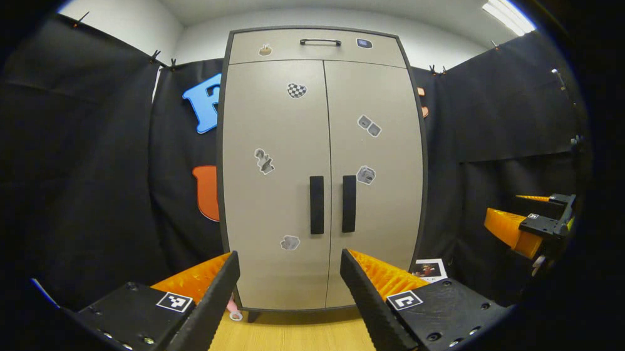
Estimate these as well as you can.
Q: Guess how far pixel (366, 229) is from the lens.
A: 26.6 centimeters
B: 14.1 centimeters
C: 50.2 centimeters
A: C
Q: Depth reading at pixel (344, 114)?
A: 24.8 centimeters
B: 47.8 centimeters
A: B
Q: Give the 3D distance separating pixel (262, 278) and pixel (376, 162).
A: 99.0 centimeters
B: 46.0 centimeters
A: B
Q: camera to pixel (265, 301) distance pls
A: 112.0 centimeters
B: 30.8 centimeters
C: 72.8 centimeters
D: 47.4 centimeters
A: D
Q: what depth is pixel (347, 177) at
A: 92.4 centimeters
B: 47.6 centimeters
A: B
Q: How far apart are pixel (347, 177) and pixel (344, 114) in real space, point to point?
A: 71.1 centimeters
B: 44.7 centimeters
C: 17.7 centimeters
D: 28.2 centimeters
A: C
